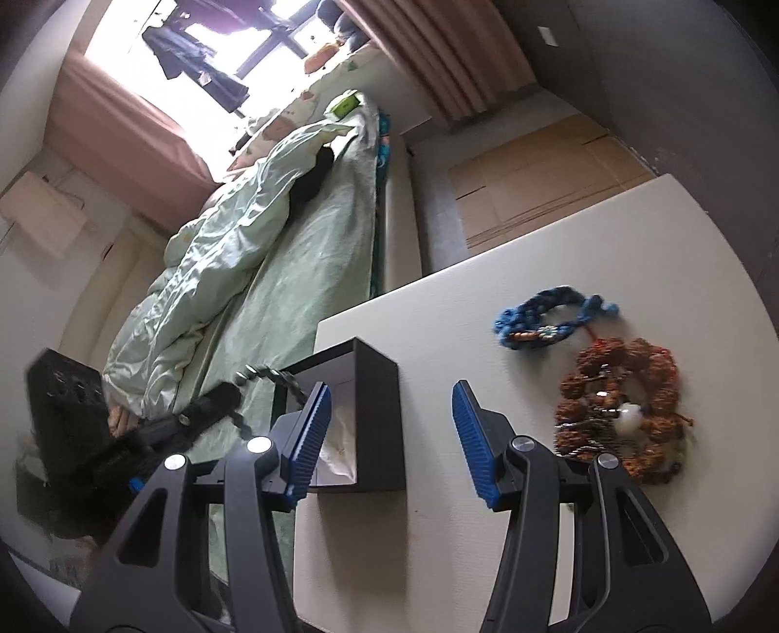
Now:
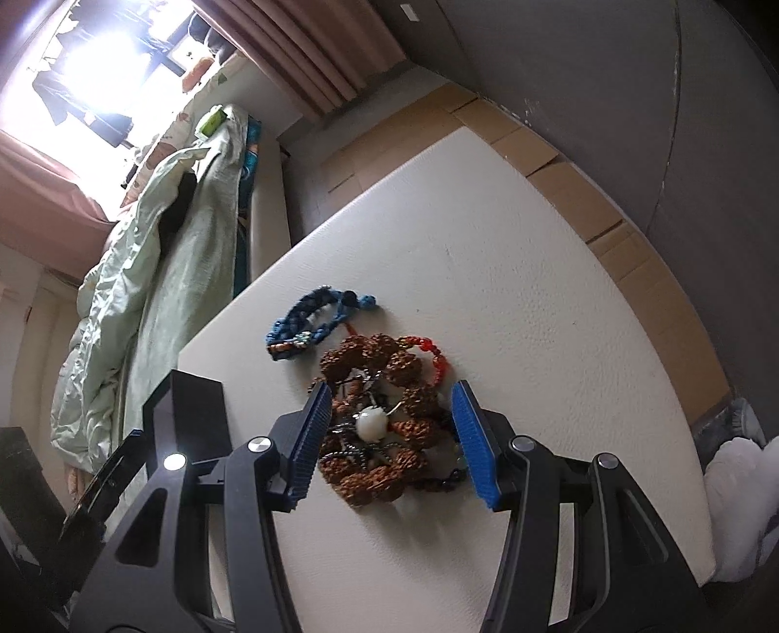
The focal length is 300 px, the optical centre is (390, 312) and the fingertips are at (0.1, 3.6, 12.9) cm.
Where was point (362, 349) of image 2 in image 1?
[628, 349]
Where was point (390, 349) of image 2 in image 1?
[650, 353]
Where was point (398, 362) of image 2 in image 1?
[662, 364]
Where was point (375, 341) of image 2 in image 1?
[641, 343]
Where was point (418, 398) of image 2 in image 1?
[669, 400]
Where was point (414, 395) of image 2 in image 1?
[667, 396]
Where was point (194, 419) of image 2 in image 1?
[374, 392]
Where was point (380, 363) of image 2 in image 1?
[640, 364]
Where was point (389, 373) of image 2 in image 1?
[653, 373]
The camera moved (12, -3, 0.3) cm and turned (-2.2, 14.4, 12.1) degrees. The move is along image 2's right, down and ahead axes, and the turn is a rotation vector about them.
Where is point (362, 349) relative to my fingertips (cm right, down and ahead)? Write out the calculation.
Match in image 1: (628, 349)
Lens distortion: too large to triangulate
Depth ≈ 16.7 cm
Right of the camera = (x - centre x) * depth / focal length = (362 - 390) * 16.7 / 300 = -1.6 cm
Down from the camera = (y - centre y) * depth / focal length = (349 - 312) * 16.7 / 300 = 2.1 cm
Offset = (right, down, depth) - fingertips = (-1.6, 2.1, 16.7) - (0.1, 3.6, 12.9) = (-1.7, -1.5, 3.8) cm
Between the fingers? no
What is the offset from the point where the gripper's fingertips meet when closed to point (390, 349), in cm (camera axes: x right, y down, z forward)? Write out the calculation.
Match in image 1: (650, 353)
Lens distortion: too large to triangulate
Depth ≈ 16.1 cm
Right of the camera = (x - centre x) * depth / focal length = (390 - 390) * 16.1 / 300 = 0.0 cm
Down from the camera = (y - centre y) * depth / focal length = (349 - 312) * 16.1 / 300 = 2.0 cm
Offset = (right, down, depth) - fingertips = (0.0, 2.0, 16.1) - (0.1, 3.6, 12.9) = (-0.1, -1.6, 3.2) cm
Between the fingers? no
